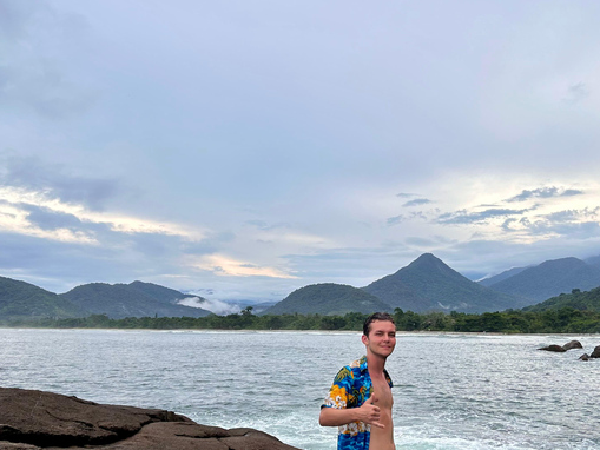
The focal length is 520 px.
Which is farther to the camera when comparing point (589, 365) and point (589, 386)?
point (589, 365)

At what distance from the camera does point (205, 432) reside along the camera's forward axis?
11459mm

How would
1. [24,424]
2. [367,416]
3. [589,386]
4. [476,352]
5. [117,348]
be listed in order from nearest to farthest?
1. [367,416]
2. [24,424]
3. [589,386]
4. [476,352]
5. [117,348]

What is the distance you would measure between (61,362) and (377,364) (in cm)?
5292

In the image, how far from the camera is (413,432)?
16.8 metres

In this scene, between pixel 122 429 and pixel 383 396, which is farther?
pixel 122 429

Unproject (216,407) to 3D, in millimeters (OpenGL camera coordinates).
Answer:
(-3523, -7810, -22550)

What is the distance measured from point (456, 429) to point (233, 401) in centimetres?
1089

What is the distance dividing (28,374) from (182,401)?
2134 centimetres

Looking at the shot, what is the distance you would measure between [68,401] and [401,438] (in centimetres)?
986

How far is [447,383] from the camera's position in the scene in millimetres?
31573

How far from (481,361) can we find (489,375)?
48.3 ft

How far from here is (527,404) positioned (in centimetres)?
2269

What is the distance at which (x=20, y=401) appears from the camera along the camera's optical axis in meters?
9.76

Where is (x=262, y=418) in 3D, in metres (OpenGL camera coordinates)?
(-1.37, -7.24, -19.49)

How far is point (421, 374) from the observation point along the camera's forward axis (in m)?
37.9

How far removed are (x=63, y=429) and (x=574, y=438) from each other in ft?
47.6

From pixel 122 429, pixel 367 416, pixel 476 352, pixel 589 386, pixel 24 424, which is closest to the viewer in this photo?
pixel 367 416

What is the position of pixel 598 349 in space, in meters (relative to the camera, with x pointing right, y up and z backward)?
(30.44, -12.73, -50.73)

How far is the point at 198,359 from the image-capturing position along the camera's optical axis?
175ft

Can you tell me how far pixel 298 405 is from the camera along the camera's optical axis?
22.8 m

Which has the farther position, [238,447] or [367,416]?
[238,447]

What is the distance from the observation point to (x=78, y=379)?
115 feet
